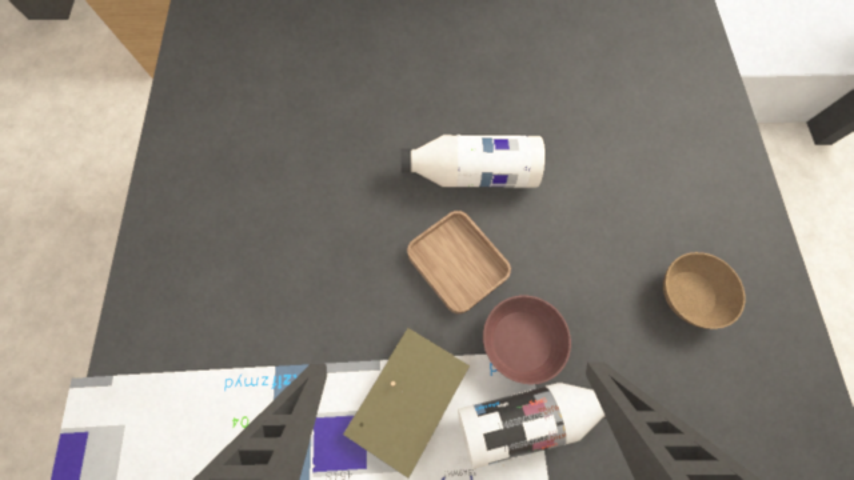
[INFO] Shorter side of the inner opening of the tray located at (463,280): 8.1cm
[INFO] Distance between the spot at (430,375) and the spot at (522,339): 10.9cm
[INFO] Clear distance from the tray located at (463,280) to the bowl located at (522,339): 1.9cm
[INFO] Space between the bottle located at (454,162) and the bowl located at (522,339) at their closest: 13.4cm
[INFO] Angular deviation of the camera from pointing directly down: 20°
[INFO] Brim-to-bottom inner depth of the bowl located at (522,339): 2.2cm
